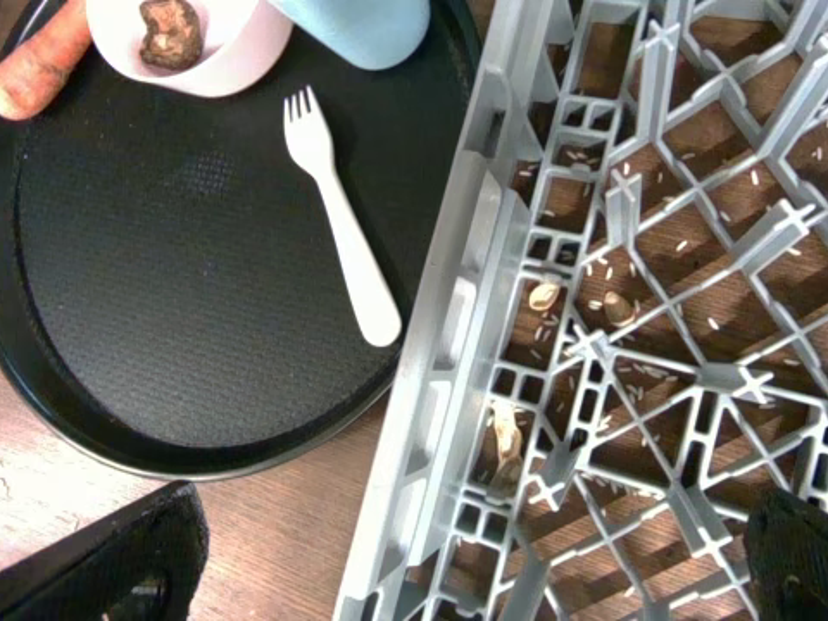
**Question:** Gripper's leading side when heading for the carrot, camera view: left or right?
**Answer:** left

**Question:** Which side of the small white bowl @ (244, 26) would you tap to send it away from the middle of the picture, right or left?
**Answer:** right

